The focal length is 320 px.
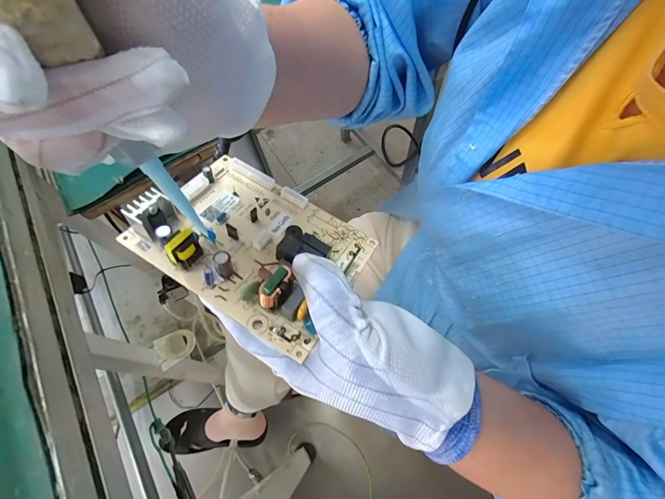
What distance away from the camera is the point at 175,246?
18.0 cm

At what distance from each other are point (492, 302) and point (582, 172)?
0.306 ft

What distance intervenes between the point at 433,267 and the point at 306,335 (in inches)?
8.72

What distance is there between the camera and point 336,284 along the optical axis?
0.565ft

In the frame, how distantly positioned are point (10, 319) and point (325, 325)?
10.20 inches

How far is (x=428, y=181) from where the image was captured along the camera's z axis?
26.7 cm

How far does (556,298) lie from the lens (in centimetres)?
17.8

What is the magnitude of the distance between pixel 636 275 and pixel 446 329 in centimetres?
21.3

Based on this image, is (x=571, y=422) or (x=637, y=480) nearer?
(x=637, y=480)

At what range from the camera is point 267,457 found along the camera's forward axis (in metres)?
0.882

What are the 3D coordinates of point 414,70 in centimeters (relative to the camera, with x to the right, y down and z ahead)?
(6.4, -14.1, 25.1)

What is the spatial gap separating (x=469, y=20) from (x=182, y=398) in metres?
1.072

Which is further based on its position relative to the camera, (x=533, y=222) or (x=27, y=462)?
(x=27, y=462)

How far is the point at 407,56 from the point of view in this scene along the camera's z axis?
24.2cm

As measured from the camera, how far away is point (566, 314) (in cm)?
17.7

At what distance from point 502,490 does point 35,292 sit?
381 mm

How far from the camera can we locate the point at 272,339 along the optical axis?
0.594 feet

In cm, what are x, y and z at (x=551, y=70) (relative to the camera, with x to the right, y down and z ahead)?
(11.8, -9.6, 17.2)

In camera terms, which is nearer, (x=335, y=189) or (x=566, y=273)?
(x=566, y=273)

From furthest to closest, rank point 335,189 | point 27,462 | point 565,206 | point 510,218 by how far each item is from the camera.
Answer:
point 335,189 → point 27,462 → point 510,218 → point 565,206

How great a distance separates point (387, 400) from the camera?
0.156m

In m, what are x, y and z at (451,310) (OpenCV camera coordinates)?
(0.099, 0.051, 0.266)

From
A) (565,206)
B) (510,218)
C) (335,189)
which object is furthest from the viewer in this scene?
(335,189)
